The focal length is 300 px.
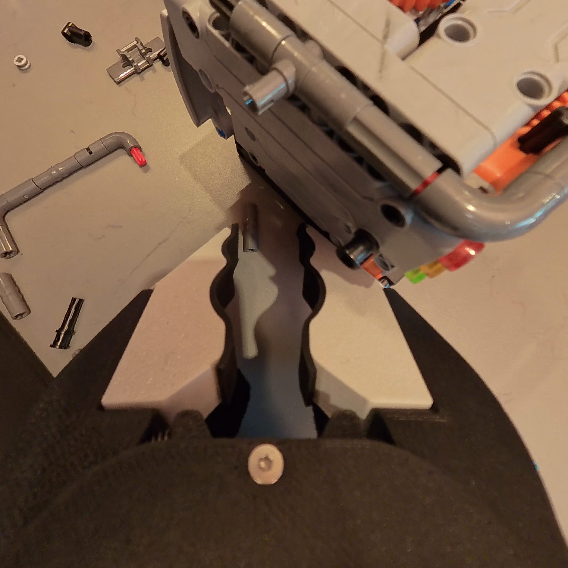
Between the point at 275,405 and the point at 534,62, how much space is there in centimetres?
13.8

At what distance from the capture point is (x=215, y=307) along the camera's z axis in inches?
3.39

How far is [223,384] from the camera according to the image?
7.4 cm

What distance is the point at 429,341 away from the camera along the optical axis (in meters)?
0.08

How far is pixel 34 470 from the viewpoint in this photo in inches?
2.08

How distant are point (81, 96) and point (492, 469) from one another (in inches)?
9.33

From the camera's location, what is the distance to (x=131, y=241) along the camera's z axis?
151 millimetres

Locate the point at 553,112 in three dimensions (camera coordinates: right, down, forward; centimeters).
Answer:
(4.6, -3.0, 5.2)

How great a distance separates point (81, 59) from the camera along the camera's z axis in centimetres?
16.6

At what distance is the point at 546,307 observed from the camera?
0.15 meters

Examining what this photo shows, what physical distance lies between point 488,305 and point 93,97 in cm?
24.2

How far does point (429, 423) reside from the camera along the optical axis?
6.4cm

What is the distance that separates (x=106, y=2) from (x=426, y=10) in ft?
0.73

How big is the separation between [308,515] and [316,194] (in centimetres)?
7.2

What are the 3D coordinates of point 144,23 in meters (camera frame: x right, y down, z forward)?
(-0.089, -0.166, 0.171)

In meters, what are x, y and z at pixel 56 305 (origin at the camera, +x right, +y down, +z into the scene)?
(-0.113, 0.010, 0.145)

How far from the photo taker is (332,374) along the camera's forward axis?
0.07m
